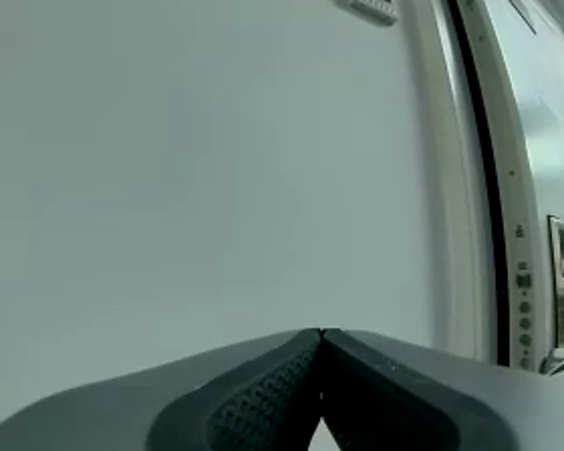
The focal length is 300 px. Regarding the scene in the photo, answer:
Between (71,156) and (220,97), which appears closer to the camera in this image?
(71,156)

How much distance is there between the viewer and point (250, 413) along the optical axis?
0.07 meters

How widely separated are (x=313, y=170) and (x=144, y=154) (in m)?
0.17

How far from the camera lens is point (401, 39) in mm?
408

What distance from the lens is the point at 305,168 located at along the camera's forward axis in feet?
1.01

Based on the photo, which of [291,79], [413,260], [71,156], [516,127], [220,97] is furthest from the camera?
[516,127]

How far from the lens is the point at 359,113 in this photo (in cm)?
34.9

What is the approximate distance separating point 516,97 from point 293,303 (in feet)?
1.64

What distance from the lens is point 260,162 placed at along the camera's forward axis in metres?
0.29

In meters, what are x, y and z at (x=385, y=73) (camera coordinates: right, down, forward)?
(0.145, -0.215, 0.379)

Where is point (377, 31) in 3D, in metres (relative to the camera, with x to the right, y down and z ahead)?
(0.140, -0.292, 0.385)

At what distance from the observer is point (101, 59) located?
0.785 ft

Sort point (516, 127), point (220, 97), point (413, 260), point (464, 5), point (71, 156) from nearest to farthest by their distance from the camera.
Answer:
point (71, 156) → point (220, 97) → point (413, 260) → point (516, 127) → point (464, 5)

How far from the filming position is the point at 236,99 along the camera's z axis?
0.942 feet

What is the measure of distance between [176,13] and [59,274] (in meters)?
0.27

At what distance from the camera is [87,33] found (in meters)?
0.23

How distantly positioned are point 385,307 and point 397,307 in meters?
0.02

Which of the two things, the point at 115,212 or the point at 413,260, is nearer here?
the point at 115,212

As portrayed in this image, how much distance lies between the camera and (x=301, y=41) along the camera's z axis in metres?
0.33

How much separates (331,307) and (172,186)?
19.0 cm

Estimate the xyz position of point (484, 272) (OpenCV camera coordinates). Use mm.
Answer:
(287, 76, 382)

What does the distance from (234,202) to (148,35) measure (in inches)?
7.45

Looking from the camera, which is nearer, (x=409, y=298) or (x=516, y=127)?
(x=409, y=298)
